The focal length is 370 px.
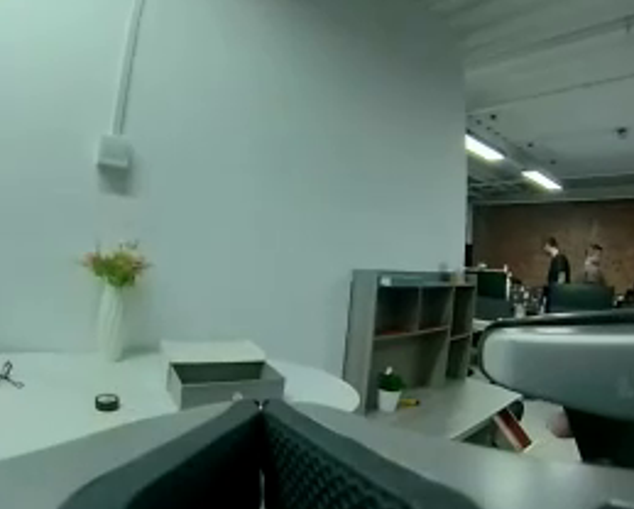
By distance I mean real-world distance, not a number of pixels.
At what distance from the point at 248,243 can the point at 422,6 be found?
180.3cm

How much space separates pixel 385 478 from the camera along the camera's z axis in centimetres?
7.1

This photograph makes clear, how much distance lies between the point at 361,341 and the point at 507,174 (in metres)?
3.937

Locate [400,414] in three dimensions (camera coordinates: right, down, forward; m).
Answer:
(0.361, 0.677, 1.536)

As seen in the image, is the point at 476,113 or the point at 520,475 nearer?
the point at 520,475

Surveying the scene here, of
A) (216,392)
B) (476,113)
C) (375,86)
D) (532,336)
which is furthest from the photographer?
(476,113)

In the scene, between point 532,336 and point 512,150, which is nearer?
point 532,336

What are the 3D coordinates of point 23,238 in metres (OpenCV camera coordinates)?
(-0.762, -0.028, 0.786)

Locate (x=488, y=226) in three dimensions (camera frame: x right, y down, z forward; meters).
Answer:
(2.507, -0.380, 5.304)

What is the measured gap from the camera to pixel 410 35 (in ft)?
5.969

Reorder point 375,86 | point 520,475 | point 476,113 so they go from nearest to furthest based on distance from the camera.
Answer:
point 520,475, point 375,86, point 476,113

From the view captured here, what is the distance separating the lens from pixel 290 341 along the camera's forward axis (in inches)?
54.11

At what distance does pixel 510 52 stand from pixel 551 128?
1.668 m

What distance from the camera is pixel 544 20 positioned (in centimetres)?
194.4

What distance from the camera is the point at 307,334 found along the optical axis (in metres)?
1.425

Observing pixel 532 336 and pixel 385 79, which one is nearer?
pixel 532 336

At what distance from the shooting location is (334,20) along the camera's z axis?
1463mm

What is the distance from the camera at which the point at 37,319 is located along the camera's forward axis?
82.2 cm

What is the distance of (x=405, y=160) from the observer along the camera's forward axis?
5.847ft

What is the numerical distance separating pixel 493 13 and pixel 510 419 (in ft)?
7.419

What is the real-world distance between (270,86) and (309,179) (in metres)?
0.380

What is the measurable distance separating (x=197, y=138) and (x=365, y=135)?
0.796 meters

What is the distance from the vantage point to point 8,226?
2.491 ft
